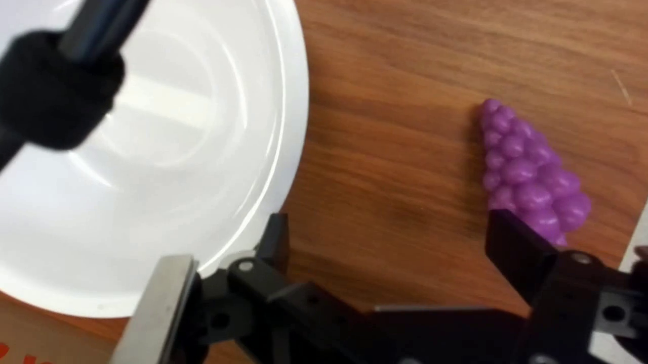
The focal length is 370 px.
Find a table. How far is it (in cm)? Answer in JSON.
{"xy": [384, 126], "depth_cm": 21.9}
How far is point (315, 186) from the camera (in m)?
0.230
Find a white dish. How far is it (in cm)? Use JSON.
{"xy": [292, 111], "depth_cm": 14.7}
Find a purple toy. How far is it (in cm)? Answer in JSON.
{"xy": [527, 172], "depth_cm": 17.5}
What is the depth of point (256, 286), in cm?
10.3
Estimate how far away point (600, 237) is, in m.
0.208
